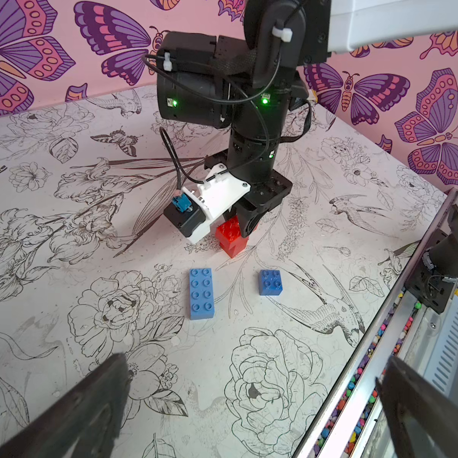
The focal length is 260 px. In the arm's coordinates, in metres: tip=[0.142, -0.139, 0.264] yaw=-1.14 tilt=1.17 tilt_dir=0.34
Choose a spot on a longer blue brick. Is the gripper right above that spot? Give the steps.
Longer blue brick: at (201, 292)
Spot straight below the gripper: (207, 423)
Offset right in the picture ≈ -0.027 m
Offset up in the picture ≈ 0.137 m
Picture right, in the arm's axes = (cos(yaw), sin(yaw)) = (cos(-1.14), sin(-1.14)) = (0.418, -0.909)
Picture up, in the arm's axes = (-sin(yaw), cos(yaw)) = (0.909, 0.418)
Move = offset right × picture right + offset up × picture up = -0.027 × (0.418, -0.909) + 0.137 × (0.909, 0.418) = (0.113, 0.082) m
Target = tip + move = (0.142, -0.139) + (0.113, 0.082) = (0.255, -0.057) m
Distance to move = √(0.113² + 0.082²) = 0.140 m
Lined up (within 0.02 m)? 0.140 ≥ 0.02, so no
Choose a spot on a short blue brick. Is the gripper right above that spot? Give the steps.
Short blue brick: at (270, 282)
Spot straight below the gripper: (207, 423)
Offset right in the picture ≈ 0.071 m
Offset up in the picture ≈ 0.161 m
Picture right, in the arm's axes = (cos(yaw), sin(yaw)) = (cos(-1.14), sin(-1.14)) = (0.418, -0.909)
Picture up, in the arm's axes = (-sin(yaw), cos(yaw)) = (0.909, 0.418)
Move = offset right × picture right + offset up × picture up = 0.071 × (0.418, -0.909) + 0.161 × (0.909, 0.418) = (0.176, 0.003) m
Target = tip + move = (0.142, -0.139) + (0.176, 0.003) = (0.318, -0.136) m
Distance to move = √(0.176² + 0.003²) = 0.176 m
Lined up (within 0.02 m)? 0.176 ≥ 0.02, so no
